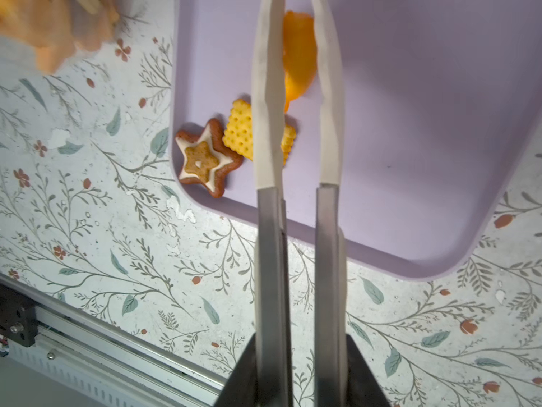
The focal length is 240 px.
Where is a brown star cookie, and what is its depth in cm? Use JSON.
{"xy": [210, 160], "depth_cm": 16.9}
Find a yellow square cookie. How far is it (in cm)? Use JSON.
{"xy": [239, 128], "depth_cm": 16.8}
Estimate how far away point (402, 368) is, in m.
0.21
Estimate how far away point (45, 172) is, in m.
0.24
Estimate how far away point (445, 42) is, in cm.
13.9
